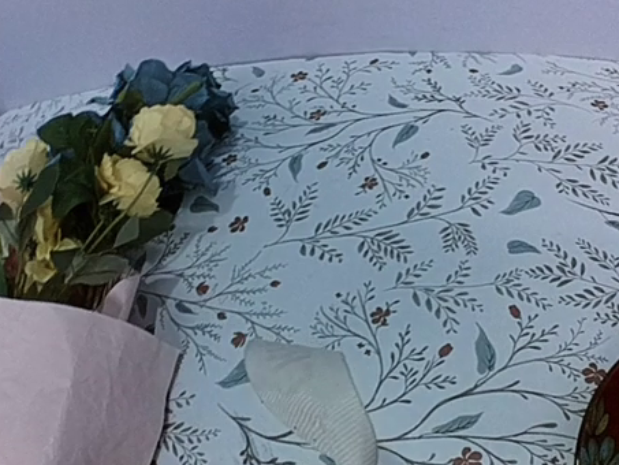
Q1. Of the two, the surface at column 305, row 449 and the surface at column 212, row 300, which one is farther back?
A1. the surface at column 212, row 300

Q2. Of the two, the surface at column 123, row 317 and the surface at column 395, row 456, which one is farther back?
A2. the surface at column 123, row 317

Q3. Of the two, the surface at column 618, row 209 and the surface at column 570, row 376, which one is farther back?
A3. the surface at column 618, row 209

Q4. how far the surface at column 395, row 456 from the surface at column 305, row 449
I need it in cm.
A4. about 5.3cm

